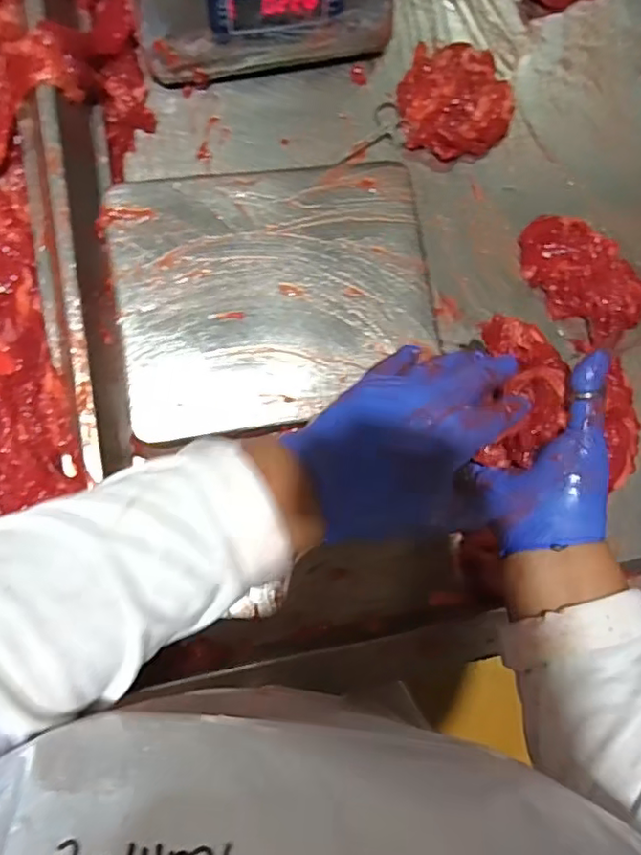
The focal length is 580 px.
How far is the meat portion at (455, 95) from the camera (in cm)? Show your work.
Opposite edges: (453, 43), (453, 161)
Real size ≈ 11.5 cm
Size in pixels = 161 − 43 = 118 px
Depth = focal length × real size / size in pixels = 580 × 11.5 / 118 = 56.5 cm
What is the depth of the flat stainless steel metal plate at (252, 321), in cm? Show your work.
Opposite edges: (117, 317), (428, 277)
Real size ≈ 22.1 cm
Size in pixels = √((428 − 117)² + (317 − 277)²) = 314 px
Depth = focal length × real size / size in pixels = 580 × 22.1 / 314 = 40.8 cm
